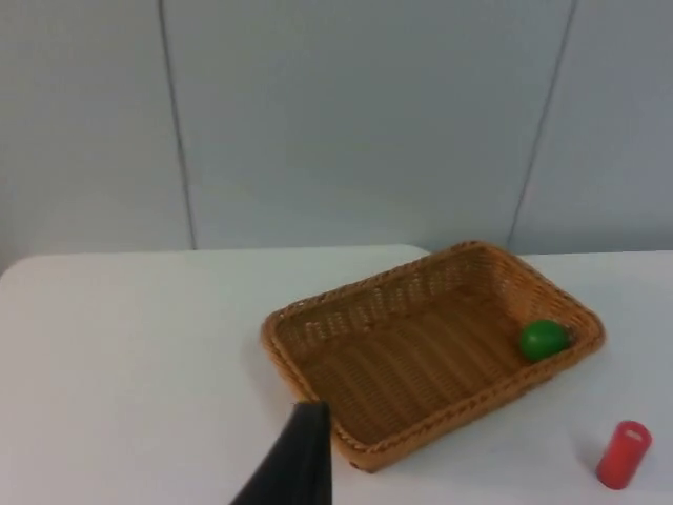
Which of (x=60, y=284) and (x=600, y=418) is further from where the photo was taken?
(x=60, y=284)

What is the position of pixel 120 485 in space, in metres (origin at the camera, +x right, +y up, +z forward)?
(-0.189, -0.190, 0.559)

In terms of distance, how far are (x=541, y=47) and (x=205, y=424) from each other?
1.700ft

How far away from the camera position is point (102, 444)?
591 millimetres

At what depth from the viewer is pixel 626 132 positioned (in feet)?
2.53

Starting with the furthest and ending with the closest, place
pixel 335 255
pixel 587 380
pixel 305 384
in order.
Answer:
pixel 335 255 > pixel 587 380 > pixel 305 384

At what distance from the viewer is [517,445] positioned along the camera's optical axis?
605 millimetres

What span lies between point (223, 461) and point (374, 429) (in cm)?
14.0

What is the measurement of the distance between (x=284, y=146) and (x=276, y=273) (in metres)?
0.15

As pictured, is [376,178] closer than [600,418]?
No

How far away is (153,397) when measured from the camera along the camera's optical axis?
63.4 cm

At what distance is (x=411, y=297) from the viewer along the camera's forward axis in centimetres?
72.0

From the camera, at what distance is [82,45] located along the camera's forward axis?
2.086 feet

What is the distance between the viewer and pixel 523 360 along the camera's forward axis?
0.68 meters

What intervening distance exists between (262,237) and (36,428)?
1.098ft

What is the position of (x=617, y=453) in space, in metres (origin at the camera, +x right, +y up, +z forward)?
(0.236, -0.162, 0.555)

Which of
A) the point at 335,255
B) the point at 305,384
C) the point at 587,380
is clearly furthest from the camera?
the point at 335,255

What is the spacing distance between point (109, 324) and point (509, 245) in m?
0.51

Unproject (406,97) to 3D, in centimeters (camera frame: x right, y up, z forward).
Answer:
(7.2, 18.3, 71.0)

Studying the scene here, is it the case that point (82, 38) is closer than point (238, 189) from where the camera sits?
Yes

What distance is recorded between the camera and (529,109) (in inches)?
29.15

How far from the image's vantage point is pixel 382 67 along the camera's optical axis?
685mm

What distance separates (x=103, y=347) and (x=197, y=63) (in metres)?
0.31
